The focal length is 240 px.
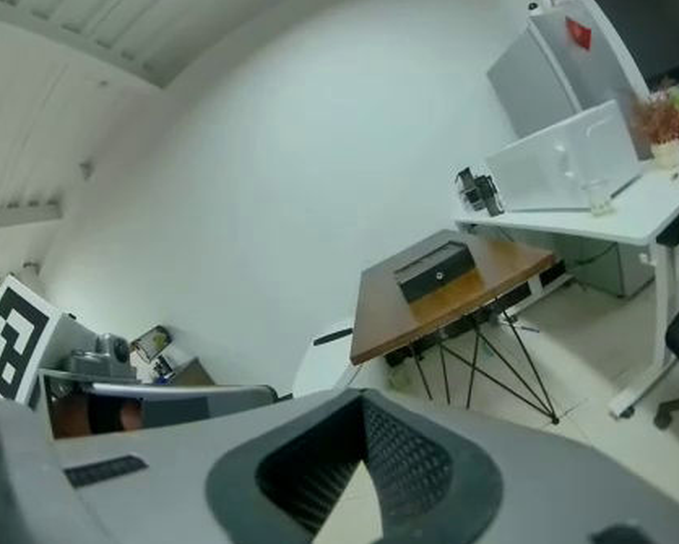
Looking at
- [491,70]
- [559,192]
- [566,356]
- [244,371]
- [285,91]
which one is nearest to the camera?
[559,192]

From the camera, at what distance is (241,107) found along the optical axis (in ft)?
4.620

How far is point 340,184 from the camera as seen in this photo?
1.446m

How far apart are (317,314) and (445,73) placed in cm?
177.7

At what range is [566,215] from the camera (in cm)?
55.0

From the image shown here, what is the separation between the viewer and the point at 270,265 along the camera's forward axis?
1.620 m

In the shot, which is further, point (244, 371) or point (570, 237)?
point (244, 371)

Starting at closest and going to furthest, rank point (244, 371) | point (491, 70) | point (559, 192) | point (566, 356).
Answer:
1. point (559, 192)
2. point (566, 356)
3. point (491, 70)
4. point (244, 371)

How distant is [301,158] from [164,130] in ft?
3.738

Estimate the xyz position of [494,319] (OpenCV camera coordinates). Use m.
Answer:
(1.022, 0.313, 1.425)

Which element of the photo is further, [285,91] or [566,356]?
[285,91]

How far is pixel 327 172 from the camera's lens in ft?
4.723

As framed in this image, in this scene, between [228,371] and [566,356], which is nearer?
[566,356]

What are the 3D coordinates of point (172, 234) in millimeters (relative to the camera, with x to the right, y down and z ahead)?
(-1256, -281, 1669)

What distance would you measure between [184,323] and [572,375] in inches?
99.89

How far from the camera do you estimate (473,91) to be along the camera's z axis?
1195mm

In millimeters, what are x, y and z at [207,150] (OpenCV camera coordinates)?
(-920, -834, 1499)

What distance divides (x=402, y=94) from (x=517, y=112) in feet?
2.255

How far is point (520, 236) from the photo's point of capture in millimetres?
1292

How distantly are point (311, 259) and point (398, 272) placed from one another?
0.852 metres

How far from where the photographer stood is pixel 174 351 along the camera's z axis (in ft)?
6.316

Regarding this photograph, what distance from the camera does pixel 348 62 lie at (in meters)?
1.262

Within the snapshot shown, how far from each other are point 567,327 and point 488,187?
35.52 inches
